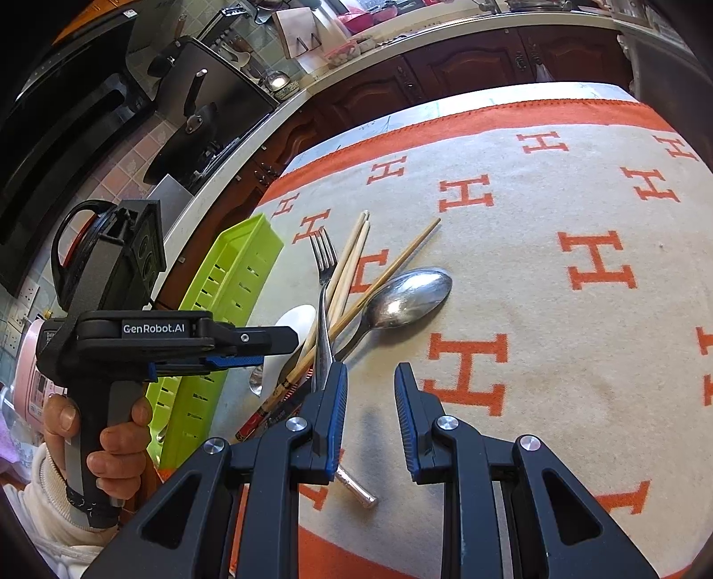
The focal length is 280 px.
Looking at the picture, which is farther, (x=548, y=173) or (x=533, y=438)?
(x=548, y=173)

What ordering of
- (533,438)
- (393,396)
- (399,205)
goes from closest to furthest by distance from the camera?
(533,438) < (393,396) < (399,205)

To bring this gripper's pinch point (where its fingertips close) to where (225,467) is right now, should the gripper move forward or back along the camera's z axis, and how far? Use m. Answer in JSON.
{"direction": "back", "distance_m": 0.070}

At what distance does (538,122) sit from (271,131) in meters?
0.648

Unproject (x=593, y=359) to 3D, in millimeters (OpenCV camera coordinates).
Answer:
(114, 27, 102)

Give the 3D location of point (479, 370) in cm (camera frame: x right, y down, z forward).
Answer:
(5.9, 3.4, 13.5)

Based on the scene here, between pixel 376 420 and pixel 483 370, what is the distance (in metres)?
0.067

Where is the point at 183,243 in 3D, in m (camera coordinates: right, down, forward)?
(-0.347, -0.117, 0.418)

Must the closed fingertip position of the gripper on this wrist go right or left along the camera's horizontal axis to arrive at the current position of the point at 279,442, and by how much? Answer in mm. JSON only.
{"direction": "left", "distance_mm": 27}

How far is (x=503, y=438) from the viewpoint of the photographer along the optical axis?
4.33 inches

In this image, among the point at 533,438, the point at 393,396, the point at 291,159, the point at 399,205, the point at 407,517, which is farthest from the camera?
the point at 291,159

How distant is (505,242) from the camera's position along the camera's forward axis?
0.164 metres

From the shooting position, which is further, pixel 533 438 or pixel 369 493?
pixel 369 493

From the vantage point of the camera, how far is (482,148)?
0.737ft

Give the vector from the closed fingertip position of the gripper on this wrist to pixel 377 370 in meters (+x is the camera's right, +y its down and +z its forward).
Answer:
(0.004, 0.003, 0.037)

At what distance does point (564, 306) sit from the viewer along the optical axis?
12.4cm

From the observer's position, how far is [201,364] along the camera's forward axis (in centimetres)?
18.8

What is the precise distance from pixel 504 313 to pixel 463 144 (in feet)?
0.676

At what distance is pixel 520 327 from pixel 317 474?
0.124 metres

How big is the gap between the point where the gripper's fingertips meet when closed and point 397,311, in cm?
5.3

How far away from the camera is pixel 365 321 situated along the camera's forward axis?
176 millimetres

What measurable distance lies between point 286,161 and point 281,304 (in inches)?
23.59

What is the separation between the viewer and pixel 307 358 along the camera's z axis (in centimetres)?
18.5

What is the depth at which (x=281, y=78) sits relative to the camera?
761 millimetres

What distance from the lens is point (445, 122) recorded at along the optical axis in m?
0.288

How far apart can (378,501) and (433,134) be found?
14.35 inches

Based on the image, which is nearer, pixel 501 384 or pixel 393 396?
pixel 501 384
